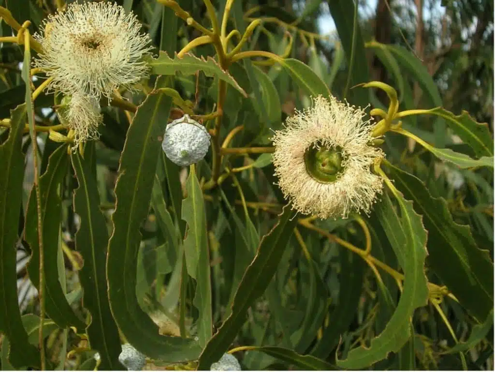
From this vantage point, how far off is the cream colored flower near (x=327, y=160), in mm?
Depth: 363 millimeters.

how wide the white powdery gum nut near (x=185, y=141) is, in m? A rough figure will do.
Just about 0.02 meters.

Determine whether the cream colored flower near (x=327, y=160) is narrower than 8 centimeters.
Yes.

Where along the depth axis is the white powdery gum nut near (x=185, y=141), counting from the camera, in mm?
Depth: 336 millimeters.

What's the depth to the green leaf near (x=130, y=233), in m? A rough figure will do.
Approximately 0.33 meters.

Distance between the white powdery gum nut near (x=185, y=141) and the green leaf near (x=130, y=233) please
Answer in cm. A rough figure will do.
I'd say 4 centimeters.

